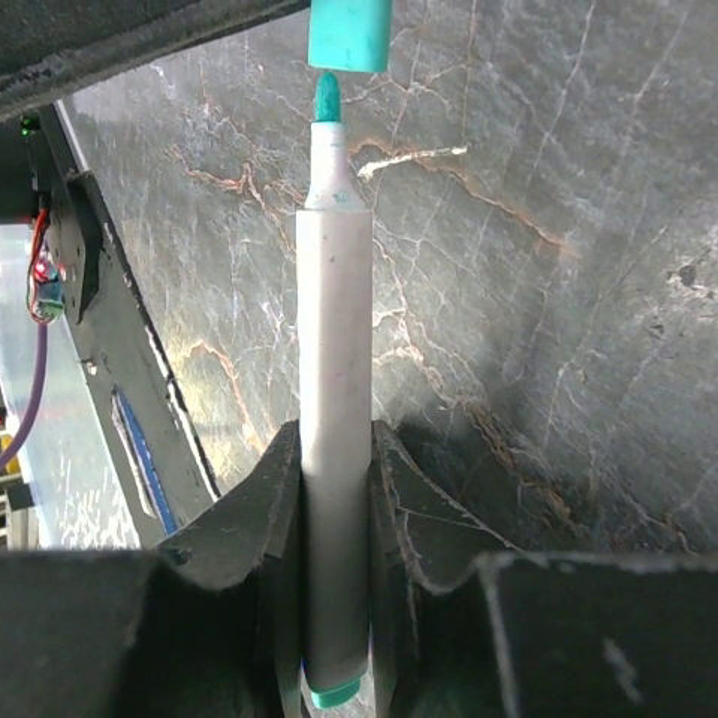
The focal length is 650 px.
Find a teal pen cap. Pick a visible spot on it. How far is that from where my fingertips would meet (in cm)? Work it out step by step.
Where the fingertips would meet: at (338, 434), depth ≈ 15.0 cm
Teal pen cap: at (355, 36), depth ≈ 9.3 cm
Forward = object depth - fingertip depth = 9.3 - 15.0 = -5.7 cm
Right of the fingertips ≈ 0.3 cm
Down from the fingertips ≈ -6.3 cm
Total distance = sqrt(forward^2 + right^2 + down^2) = sqrt((-5.7)^2 + 0.3^2 + (-6.3)^2) = 8.5 cm
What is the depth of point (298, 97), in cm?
16.1
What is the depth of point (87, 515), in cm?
47.0
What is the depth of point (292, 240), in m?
0.174
